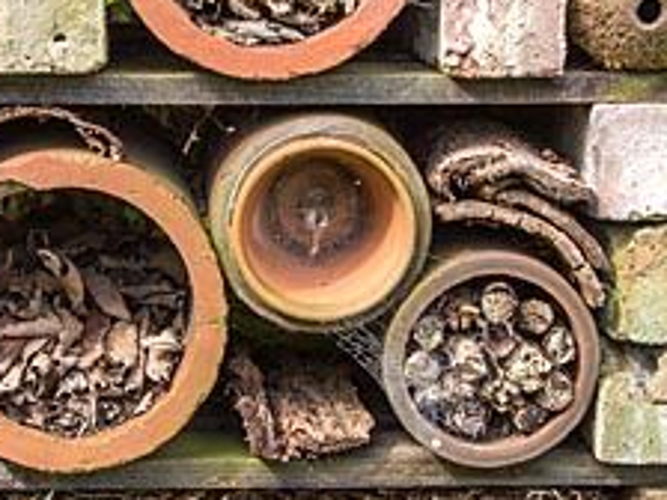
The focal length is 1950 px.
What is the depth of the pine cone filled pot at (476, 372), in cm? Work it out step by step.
Edges: (490, 246), (490, 472)
True span ≈ 29.2 cm
Span in the image = 472 - 246 = 226 px
Depth = focal length × true span / span in the image = 1950 × 29.2 / 226 = 251.9 cm
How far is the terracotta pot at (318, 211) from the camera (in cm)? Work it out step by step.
Edges: (206, 219), (431, 219)
True span ≈ 28.7 cm
Span in the image = 431 - 206 = 225 px
Depth = focal length × true span / span in the image = 1950 × 28.7 / 225 = 248.7 cm
